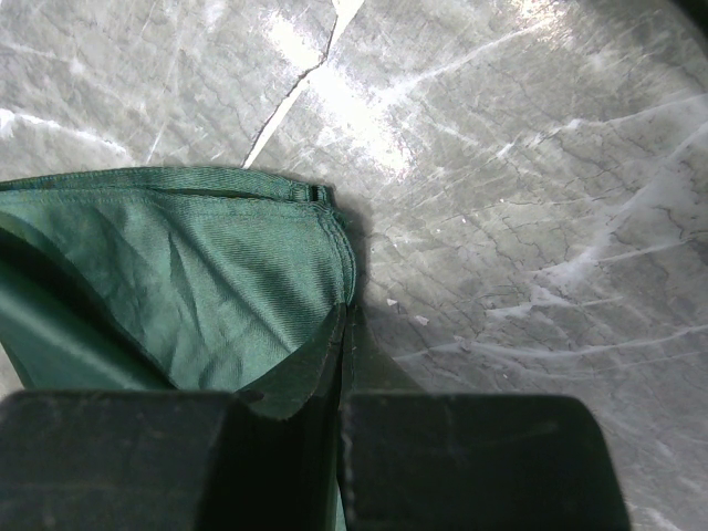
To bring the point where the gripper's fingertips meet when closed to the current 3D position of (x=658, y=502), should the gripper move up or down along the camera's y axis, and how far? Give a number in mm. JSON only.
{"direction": "down", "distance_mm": 53}

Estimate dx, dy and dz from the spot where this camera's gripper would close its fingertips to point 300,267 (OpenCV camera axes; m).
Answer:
(-0.017, -0.017, 0.006)

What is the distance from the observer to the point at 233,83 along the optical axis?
0.141m

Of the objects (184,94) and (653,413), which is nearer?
(653,413)

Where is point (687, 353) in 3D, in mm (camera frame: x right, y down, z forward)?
(83, 23, 110)

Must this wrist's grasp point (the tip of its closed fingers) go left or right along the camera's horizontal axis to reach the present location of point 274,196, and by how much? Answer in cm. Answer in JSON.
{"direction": "left", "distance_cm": 2.4}

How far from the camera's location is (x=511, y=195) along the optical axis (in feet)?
0.379

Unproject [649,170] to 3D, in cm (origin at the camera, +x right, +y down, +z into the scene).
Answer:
(6.7, -2.1, 10.0)

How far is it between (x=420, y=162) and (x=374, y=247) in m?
0.031

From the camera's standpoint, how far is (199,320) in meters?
0.192

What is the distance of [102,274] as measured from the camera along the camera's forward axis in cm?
21.3

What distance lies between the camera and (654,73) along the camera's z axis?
0.093 m

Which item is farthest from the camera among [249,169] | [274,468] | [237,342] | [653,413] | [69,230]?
[69,230]

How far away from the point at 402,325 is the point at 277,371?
64mm

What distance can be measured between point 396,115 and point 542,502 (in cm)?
10.9

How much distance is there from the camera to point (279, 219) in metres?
0.151

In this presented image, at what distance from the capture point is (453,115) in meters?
0.115

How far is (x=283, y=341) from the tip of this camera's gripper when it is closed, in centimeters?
3.6

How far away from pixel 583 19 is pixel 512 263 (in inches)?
2.40

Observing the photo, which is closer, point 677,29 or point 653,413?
point 677,29

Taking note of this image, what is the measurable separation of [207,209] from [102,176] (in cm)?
5.9

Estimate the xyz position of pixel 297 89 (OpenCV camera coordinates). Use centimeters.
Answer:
(-2.0, -5.3, 13.2)

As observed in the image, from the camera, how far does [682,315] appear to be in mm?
108

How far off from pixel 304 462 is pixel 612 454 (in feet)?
0.379

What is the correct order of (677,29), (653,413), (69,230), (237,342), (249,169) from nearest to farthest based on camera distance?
(677,29), (653,413), (249,169), (237,342), (69,230)

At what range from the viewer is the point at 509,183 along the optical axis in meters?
0.115

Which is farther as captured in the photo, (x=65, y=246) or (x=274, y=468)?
(x=65, y=246)
